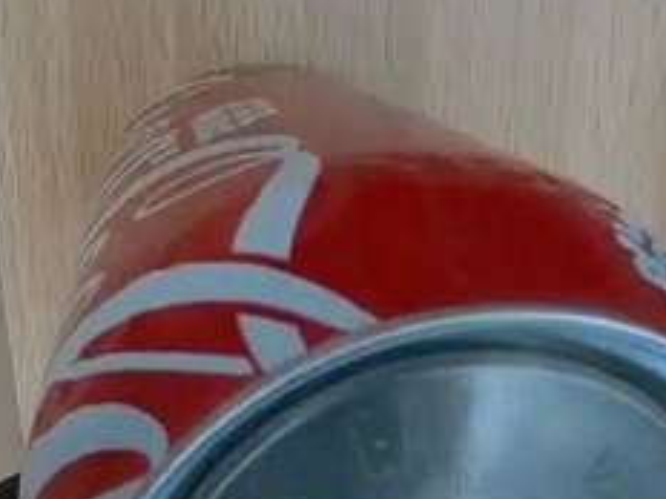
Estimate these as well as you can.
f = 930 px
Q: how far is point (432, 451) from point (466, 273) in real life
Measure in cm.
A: Somewhere around 1.3 cm.
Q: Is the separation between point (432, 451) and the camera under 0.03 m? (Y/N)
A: N
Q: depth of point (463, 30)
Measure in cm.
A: 17.5 cm or so.
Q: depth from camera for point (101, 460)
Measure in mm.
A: Its depth is about 67 mm.
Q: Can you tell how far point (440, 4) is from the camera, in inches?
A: I'd estimate 6.8 in.
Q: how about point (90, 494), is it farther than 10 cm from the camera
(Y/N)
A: N
